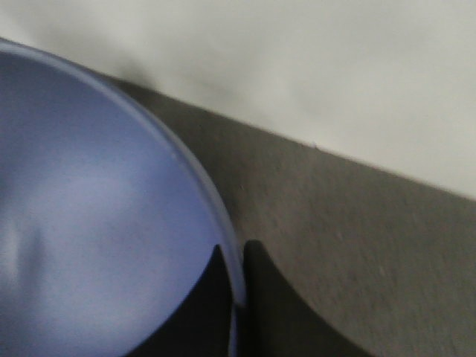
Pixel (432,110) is 7.9 cm above the countertop.
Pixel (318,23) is 13.6 cm above the countertop.
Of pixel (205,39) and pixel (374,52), pixel (374,52) is higher.
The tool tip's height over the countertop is 23.4 cm.
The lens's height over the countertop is 35.2 cm.
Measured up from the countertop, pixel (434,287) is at 0.0 cm.
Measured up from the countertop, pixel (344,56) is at 11.1 cm.
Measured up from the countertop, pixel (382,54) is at 12.5 cm.
